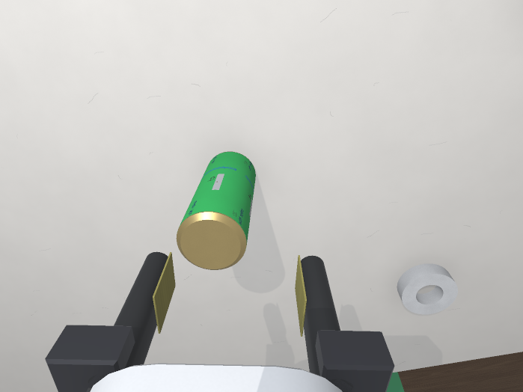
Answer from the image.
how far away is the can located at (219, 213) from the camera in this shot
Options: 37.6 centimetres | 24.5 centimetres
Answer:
24.5 centimetres
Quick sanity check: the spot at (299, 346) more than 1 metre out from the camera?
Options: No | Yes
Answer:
No
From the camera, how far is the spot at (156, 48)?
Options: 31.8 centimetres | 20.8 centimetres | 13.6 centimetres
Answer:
31.8 centimetres
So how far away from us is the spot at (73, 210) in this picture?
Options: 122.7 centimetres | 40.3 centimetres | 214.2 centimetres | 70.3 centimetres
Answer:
40.3 centimetres
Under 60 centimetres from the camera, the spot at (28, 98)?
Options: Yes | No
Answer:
Yes
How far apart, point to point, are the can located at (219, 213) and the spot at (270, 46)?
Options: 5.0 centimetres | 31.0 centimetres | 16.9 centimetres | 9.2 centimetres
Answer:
16.9 centimetres
